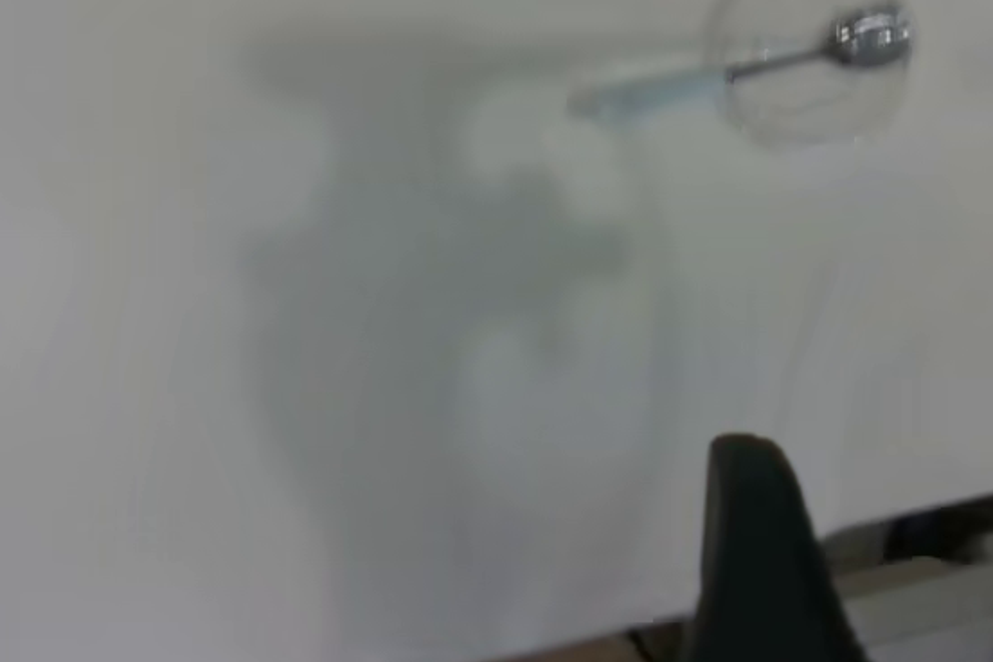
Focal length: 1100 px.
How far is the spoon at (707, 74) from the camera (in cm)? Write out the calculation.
True span ≈ 15.3 cm
Endpoints: (569, 105), (911, 29)
Span in the image = sqrt((911 - 569)^2 + (105 - 29)^2) = 350 px
Distance from the camera = focal length * true span / span in the image = 1100 * 15.3 / 350 = 48.1 cm
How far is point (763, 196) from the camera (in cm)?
49.0
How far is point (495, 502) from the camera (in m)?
0.502
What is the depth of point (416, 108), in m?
0.473
